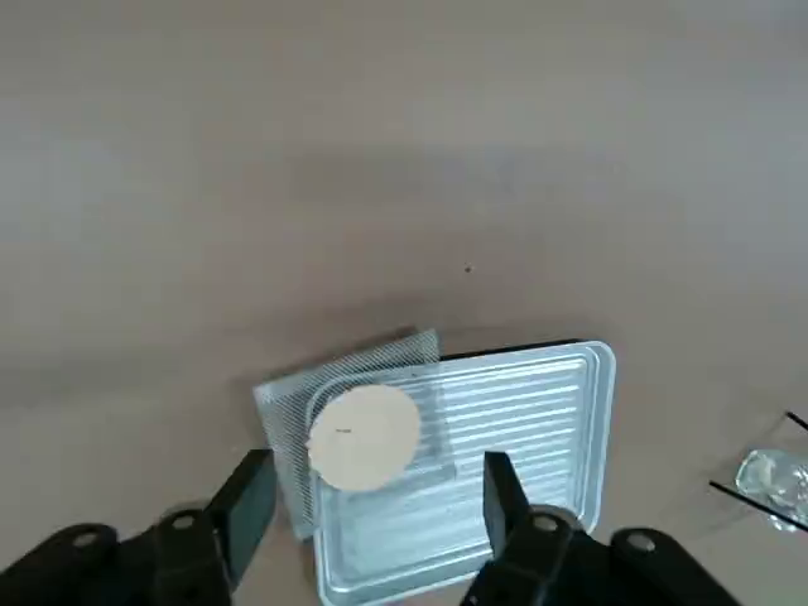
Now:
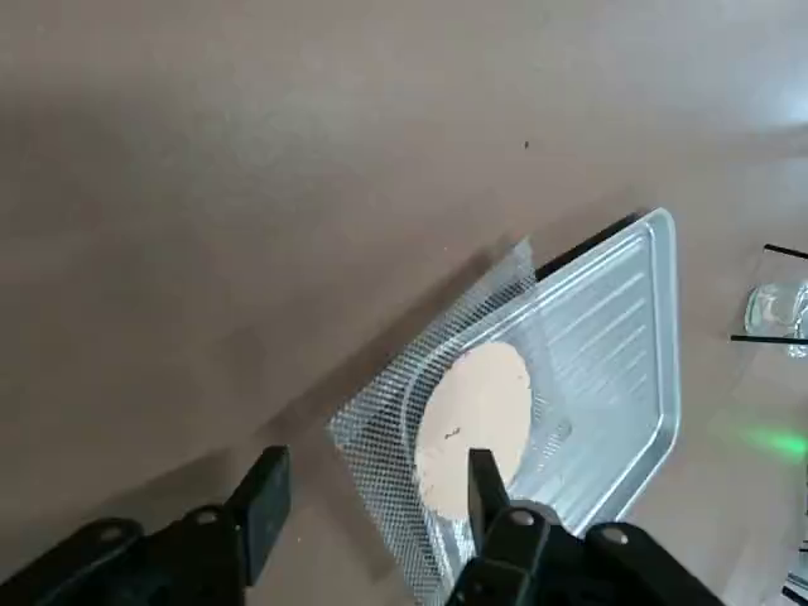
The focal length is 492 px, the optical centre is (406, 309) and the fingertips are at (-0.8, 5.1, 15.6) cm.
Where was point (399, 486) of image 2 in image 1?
[296, 445]
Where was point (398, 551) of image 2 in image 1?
[286, 486]
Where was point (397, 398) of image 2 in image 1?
[305, 393]
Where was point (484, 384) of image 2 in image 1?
[375, 411]
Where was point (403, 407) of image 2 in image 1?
[311, 401]
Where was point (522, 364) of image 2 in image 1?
[416, 412]
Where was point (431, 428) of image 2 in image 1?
[325, 420]
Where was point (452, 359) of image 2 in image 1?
[353, 386]
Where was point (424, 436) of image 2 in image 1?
[319, 423]
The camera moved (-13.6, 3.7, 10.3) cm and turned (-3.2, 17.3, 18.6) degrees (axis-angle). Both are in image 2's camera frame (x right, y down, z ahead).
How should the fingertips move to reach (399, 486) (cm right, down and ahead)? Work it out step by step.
In image 1: (296, 445)
Lens distortion: small
With the camera's turn undone = (296, 445) rotated by (3.2, -17.3, -18.6) degrees = (182, 485)
Disparity in x = 182 - 399 = -217 px
Pixels from centre = 182 - 406 = -224 px
Depth = (focal length · move right - pixels from centre · move ahead) / disparity = (492 · (-13.6) - (-224) · 10.3) / (-217) = (-6691.2 - (-2307.2)) / (-217) = -4384 / (-217) = 20.2 cm
Right of the camera = (x - centre x) · depth / focal length = (399 - 406) · 20.2 / 492 = -0.3 cm
Down from the camera = (y - centre y) · depth / focal length = (486 - 309) · 20.2 / 492 = 7.3 cm
From the fingertips = (right, down, depth) - fingertips = (-0.3, 7.3, 20.2) - (-0.8, 5.1, 15.6) = (0.5, 2.2, 4.6) cm
Between the fingers? no
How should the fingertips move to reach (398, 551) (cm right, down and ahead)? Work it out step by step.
In image 1: (286, 486)
Lens distortion: small
With the camera's turn undone = (286, 486) rotated by (3.2, -17.3, -18.6) degrees = (186, 530)
Disparity in x = 186 - 398 = -212 px
Pixels from centre = 186 - 406 = -220 px
Depth = (focal length · move right - pixels from centre · move ahead) / disparity = (492 · (-13.6) - (-220) · 10.3) / (-212) = (-6691.2 - (-2266)) / (-212) = -4425.2 / (-212) = 20.9 cm
Right of the camera = (x - centre x) · depth / focal length = (398 - 406) · 20.9 / 492 = -0.3 cm
Down from the camera = (y - centre y) · depth / focal length = (551 - 309) · 20.9 / 492 = 10.3 cm
From the fingertips = (right, down, depth) - fingertips = (-0.3, 10.3, 20.9) - (-0.8, 5.1, 15.6) = (0.5, 5.2, 5.3) cm
Between the fingers? no
